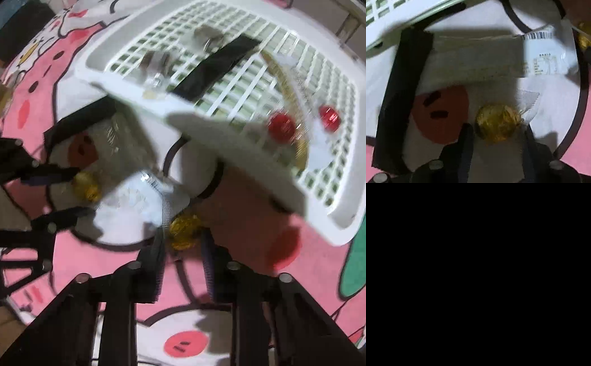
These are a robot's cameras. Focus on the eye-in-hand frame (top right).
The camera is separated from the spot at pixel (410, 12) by 10.8 cm.
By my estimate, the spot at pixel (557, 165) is 7.7 cm from the camera.
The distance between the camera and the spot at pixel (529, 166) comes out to 8.5 cm.
